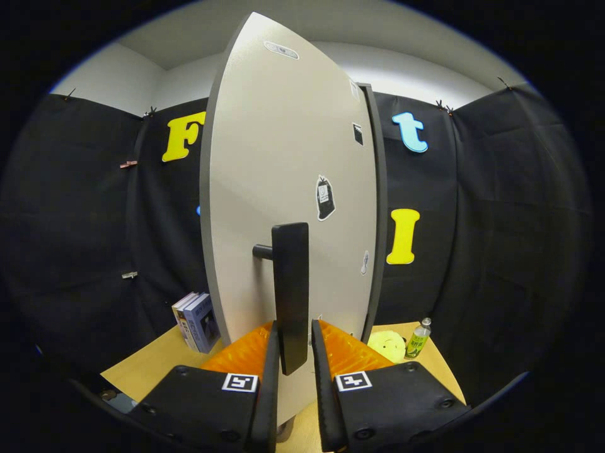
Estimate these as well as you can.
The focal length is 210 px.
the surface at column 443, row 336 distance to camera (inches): 34
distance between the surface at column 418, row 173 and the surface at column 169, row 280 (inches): 54
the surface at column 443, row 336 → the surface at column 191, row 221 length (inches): 62
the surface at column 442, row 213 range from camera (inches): 35
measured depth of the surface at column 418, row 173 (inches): 34
